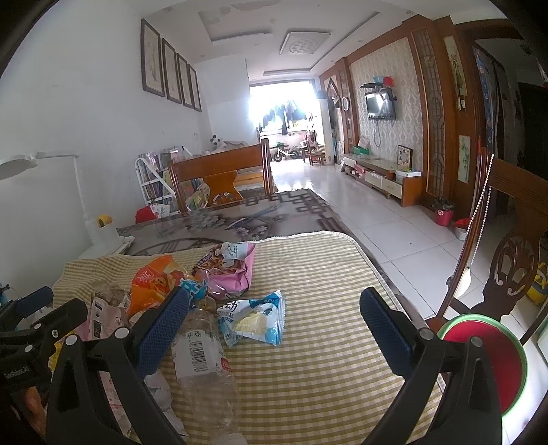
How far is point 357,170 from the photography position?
325.2 centimetres

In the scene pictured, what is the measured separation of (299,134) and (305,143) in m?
0.306

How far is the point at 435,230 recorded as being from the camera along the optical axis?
1.657 metres

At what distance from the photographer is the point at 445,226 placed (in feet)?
5.470

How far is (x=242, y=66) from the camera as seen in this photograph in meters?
2.744

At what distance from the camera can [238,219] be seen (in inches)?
24.18

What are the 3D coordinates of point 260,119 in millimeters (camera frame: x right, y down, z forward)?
(-354, -2771, 4681)

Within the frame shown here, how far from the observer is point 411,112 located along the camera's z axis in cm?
195.9

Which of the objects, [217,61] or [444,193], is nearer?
[444,193]

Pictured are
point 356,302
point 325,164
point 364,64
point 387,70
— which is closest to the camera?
point 356,302

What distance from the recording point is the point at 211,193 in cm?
81.1

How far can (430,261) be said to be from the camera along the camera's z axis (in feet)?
4.312

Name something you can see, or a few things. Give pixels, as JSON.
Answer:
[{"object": "clear bottle", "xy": [202, 356]}]

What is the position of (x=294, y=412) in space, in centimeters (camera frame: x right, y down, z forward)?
(2.0, 18.1, 15.2)

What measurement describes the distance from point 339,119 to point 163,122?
149.17 inches

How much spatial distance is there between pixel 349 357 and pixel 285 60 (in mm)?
4578

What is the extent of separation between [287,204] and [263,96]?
4.968m

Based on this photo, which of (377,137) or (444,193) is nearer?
(444,193)
